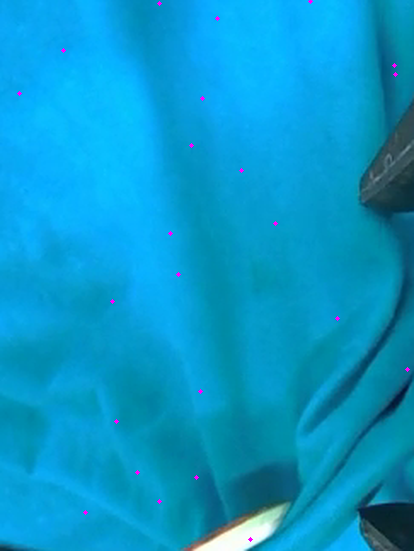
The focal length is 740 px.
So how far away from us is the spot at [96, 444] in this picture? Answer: 0.233 metres
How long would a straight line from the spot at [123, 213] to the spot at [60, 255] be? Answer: 0.029 metres
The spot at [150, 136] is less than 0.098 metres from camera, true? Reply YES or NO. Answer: NO
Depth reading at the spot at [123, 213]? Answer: 0.209 metres
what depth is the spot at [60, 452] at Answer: 0.244 metres
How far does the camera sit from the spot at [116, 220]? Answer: 0.212 metres
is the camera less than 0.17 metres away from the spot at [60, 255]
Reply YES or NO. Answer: NO
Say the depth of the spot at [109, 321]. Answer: 0.222 metres
